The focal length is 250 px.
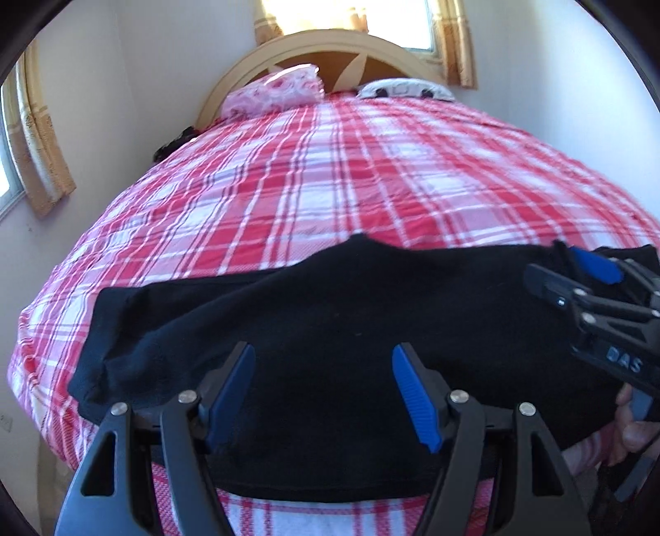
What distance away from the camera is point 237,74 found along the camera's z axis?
1.248 m

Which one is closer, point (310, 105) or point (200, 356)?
point (200, 356)

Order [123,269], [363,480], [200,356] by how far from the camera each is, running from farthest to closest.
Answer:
[123,269] → [200,356] → [363,480]

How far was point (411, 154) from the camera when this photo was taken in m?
0.376

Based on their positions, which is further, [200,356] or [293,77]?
[293,77]

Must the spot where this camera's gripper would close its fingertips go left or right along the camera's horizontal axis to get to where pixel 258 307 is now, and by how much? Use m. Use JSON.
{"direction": "left", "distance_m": 0.041}

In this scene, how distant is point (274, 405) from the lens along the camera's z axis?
11.6cm

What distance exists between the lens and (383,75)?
4.210 feet

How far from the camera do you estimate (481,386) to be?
103 mm

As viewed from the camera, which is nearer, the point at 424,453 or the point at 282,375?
the point at 424,453

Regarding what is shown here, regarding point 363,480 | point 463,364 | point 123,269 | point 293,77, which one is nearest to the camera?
point 363,480

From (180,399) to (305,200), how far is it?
27.3 cm

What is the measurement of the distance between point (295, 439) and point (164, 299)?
14.7 cm

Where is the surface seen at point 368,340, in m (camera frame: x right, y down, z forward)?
(0.026, 0.034, 0.138)

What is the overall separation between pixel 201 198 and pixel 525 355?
440mm

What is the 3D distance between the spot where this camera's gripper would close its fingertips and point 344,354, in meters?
0.014

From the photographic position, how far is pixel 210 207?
330mm

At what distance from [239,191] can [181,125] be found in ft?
5.998

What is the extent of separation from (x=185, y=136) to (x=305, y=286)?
73.59 inches

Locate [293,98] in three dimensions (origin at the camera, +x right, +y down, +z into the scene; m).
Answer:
(-0.146, -0.904, 1.012)

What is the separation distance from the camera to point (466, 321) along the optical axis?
0.130 m

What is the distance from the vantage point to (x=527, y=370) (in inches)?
3.91

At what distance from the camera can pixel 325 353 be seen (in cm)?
13.5

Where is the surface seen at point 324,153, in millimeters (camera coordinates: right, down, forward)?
(4, -230, 414)

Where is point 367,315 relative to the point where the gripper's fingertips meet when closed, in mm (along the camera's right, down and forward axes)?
(27, -14, 18)

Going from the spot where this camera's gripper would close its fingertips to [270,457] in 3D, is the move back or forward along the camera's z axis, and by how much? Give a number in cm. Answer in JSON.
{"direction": "back", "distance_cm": 3.2}

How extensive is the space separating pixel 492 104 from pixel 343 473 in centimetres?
237.6
